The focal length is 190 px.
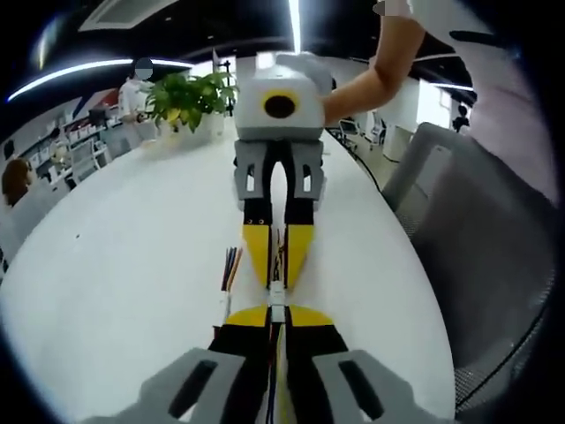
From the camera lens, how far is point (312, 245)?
217 mm

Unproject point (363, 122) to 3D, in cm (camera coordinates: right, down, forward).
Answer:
(214.4, -253.0, 412.3)

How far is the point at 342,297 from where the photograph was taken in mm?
159

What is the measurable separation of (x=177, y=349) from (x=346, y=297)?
0.160 metres

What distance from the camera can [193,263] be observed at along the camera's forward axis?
0.189m

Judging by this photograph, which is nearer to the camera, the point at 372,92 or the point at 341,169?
the point at 372,92

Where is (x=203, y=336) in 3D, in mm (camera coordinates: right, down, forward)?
(-66, 100, 123)

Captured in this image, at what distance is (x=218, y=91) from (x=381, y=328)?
771 millimetres

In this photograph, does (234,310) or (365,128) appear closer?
(234,310)

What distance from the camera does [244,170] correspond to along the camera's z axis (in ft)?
0.544

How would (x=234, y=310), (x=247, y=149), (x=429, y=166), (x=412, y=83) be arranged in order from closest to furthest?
(x=234, y=310), (x=247, y=149), (x=429, y=166), (x=412, y=83)

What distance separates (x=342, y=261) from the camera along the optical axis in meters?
0.195

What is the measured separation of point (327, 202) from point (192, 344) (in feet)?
0.873

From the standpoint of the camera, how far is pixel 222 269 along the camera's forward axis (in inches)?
7.26

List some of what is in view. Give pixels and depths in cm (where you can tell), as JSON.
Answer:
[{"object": "small white JST connector", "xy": [277, 296], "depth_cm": 12.5}, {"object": "grey mesh chair", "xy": [476, 255]}, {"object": "potted plant", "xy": [189, 96], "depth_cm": 48.7}, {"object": "white table", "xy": [131, 266], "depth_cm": 17.3}]

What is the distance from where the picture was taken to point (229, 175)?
1.263ft

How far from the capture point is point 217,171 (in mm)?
405

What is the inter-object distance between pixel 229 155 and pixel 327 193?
0.335 m
